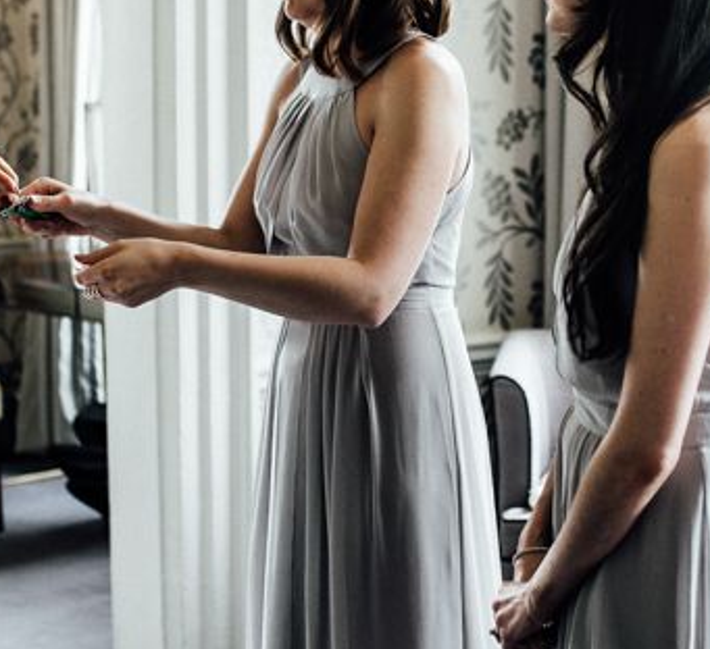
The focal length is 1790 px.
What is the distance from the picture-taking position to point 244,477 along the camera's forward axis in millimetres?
4049

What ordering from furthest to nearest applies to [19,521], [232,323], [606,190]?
[19,521] → [232,323] → [606,190]

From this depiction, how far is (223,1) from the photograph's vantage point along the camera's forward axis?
386cm

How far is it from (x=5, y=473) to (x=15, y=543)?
41.1 inches

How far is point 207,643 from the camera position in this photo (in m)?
4.04

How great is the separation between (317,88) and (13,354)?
4.71 metres

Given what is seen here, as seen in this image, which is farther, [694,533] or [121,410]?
[121,410]

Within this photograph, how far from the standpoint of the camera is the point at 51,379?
6.82 m

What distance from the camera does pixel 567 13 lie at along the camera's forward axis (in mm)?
1917

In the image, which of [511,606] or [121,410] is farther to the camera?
[121,410]

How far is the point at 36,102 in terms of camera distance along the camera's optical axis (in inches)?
273

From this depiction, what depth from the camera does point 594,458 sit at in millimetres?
1886

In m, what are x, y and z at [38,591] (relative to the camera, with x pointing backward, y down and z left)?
(-5.01, 0.75, 0.89)

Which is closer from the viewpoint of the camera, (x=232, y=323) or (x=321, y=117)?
(x=321, y=117)

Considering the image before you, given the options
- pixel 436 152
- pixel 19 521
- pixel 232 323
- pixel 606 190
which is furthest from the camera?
pixel 19 521

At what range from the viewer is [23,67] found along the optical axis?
6.92m

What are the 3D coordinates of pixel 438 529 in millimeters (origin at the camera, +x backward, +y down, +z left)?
(-2370, 269, -109)

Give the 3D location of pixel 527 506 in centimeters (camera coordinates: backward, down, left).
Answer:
(-368, 37, -35)

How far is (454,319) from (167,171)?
5.01 ft

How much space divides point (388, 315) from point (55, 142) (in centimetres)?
468

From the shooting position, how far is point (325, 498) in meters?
2.38

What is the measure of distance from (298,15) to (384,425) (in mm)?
562

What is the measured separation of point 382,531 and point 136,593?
74.8 inches
